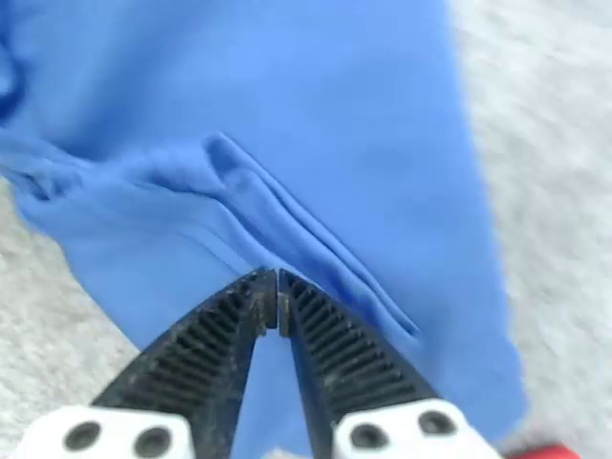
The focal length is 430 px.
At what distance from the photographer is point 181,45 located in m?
0.124

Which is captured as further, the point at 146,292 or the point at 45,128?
the point at 146,292

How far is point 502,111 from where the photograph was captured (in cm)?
13.8

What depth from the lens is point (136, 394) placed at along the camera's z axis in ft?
0.272

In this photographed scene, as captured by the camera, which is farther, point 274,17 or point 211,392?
point 274,17

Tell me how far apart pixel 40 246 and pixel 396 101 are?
0.130m

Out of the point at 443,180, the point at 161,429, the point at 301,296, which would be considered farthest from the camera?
the point at 443,180

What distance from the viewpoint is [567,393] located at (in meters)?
0.190

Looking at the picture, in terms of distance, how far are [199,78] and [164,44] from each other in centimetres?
1.3

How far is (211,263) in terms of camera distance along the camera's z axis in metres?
0.150

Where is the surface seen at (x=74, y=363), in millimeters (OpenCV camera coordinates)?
(-91, 56, 175)

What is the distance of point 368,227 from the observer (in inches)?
5.68

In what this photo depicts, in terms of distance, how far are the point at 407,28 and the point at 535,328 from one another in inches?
4.98

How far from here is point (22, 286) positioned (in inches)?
6.28

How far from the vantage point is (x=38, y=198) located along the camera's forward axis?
13.9 centimetres

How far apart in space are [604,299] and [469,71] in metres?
0.108

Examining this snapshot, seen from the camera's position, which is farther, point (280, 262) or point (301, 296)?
point (280, 262)

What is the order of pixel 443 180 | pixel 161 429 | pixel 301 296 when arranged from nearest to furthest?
pixel 161 429 < pixel 301 296 < pixel 443 180

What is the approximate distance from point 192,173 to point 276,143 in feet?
0.091

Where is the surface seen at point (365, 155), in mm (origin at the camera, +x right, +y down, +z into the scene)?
(21, -22, 137)

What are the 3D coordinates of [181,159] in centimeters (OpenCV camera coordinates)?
(-3.6, -2.0, 13.3)

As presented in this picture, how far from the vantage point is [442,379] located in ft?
0.519

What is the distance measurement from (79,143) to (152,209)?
2.9 cm
